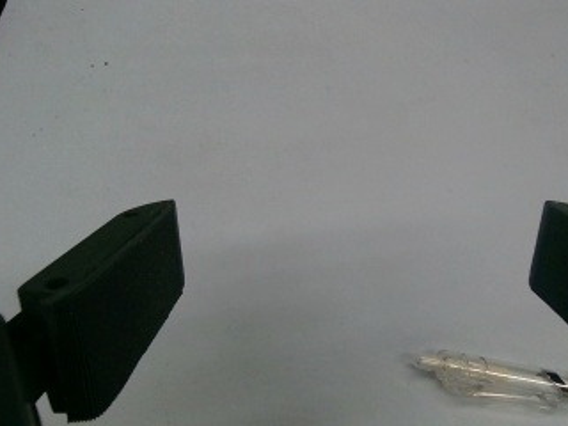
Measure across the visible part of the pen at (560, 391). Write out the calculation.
Actual span ≈ 1.4 cm
Edge pixels: (558, 405), (564, 373)
Span in pixels = √((564 - 558)² + (405 - 373)²) = 33 px
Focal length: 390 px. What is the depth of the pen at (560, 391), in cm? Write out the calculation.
Depth = focal length × actual span / span in pixels = 390 × 1.4 / 33 = 16.5 cm
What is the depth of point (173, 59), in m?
0.254
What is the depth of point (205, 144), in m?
0.217
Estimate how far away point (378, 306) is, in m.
0.179
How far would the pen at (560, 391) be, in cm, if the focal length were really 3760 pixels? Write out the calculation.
Depth = focal length × actual span / span in pixels = 3760 × 1.4 / 33 = 159.5 cm
